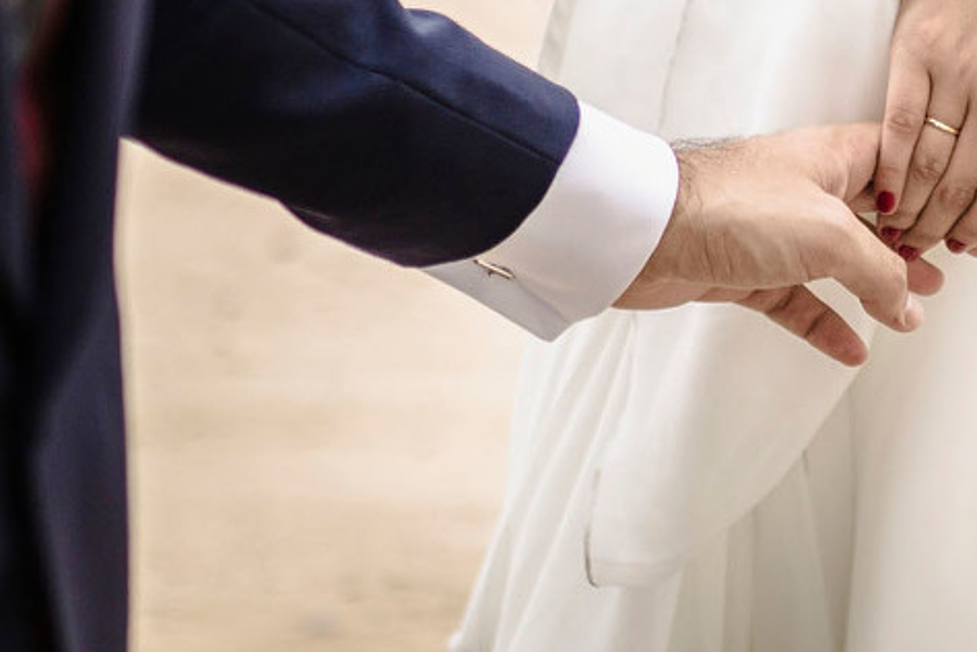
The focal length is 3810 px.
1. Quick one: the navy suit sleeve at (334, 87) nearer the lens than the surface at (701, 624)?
Yes.
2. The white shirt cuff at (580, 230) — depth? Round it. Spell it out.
Two hundred two centimetres.
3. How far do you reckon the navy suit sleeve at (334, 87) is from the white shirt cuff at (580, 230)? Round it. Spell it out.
Eighteen centimetres.
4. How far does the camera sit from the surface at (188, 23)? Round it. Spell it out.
One hundred eighty-eight centimetres.
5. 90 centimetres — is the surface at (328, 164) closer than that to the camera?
No.
